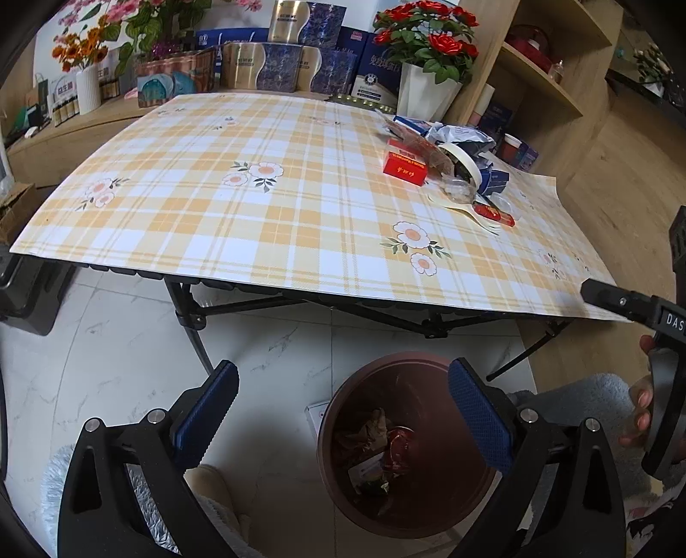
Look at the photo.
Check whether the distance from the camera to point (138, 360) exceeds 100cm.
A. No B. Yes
A.
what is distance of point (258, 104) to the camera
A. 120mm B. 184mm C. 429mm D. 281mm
C.
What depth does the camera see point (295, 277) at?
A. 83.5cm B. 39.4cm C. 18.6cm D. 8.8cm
C.
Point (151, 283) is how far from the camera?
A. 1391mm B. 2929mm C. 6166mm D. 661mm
D.
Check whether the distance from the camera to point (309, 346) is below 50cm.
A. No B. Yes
A.
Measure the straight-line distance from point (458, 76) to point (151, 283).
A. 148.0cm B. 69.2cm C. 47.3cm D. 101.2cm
D.
